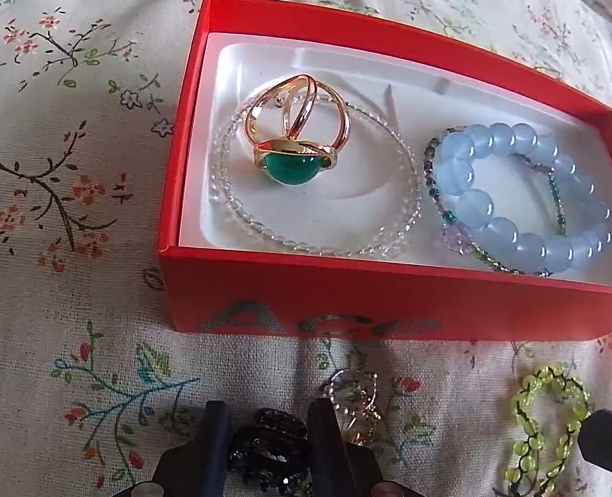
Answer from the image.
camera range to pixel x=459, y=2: 12.0 in
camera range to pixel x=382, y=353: 5.4 in
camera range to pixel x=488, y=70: 5.6 in
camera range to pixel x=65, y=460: 3.8 in
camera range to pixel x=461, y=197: 4.7 in
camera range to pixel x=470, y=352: 5.6 in
